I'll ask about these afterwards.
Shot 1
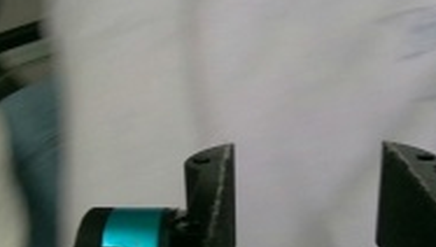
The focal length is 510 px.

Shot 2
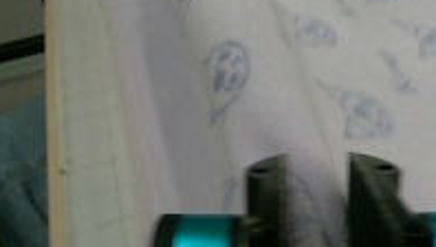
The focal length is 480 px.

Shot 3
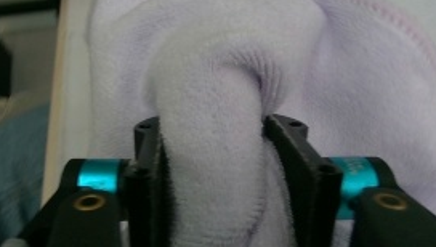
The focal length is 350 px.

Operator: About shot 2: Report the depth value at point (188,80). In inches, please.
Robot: 11.1 inches
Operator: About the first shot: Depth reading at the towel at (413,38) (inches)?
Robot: 8.4 inches
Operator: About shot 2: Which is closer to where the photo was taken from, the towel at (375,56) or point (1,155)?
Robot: the towel at (375,56)
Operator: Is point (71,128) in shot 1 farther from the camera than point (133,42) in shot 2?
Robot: no
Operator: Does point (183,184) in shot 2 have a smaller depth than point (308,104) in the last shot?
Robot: no
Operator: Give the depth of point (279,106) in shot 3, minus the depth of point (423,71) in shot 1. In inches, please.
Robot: -2.7 inches
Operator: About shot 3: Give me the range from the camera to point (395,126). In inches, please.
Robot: 5.2 inches
